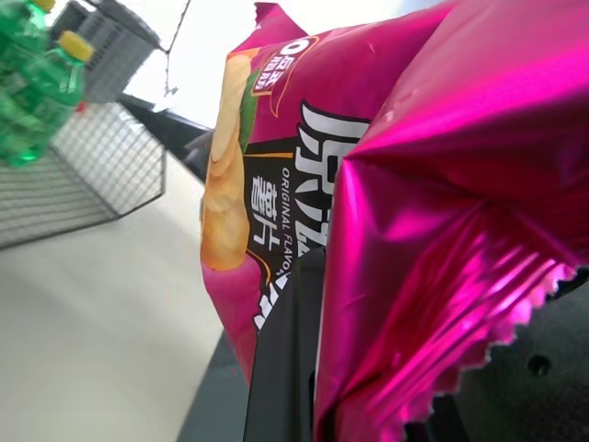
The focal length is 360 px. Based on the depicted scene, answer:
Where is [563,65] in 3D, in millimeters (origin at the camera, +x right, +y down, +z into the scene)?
(37, -22, 50)

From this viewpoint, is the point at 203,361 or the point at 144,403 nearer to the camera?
the point at 144,403

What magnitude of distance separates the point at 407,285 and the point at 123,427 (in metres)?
0.297

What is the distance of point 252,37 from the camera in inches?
5.41

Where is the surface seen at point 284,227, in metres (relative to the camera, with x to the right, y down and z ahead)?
(-0.003, 0.001, 0.112)

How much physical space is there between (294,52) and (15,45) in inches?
17.84

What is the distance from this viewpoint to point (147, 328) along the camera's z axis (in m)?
0.371

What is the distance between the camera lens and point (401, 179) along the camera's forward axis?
6.4 centimetres

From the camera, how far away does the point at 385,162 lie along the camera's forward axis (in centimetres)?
6.3

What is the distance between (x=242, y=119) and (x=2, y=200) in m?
0.358

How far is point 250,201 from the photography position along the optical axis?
0.123 m

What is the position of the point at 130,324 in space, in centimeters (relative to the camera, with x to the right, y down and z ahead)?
(-16.3, 10.0, 35.7)

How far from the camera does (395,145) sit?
2.40 inches

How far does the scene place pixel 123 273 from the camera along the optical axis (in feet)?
1.332

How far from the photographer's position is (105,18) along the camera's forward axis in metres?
0.605

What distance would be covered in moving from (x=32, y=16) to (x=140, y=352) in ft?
1.278

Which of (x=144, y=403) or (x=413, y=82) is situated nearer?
(x=413, y=82)

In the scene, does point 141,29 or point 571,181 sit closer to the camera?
point 571,181

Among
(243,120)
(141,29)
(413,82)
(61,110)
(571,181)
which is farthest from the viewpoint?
(141,29)

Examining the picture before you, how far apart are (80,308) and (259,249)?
0.922ft

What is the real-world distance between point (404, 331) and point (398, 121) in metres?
0.037

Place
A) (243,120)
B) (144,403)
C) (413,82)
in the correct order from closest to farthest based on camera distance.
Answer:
1. (413,82)
2. (243,120)
3. (144,403)

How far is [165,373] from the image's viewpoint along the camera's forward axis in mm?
344
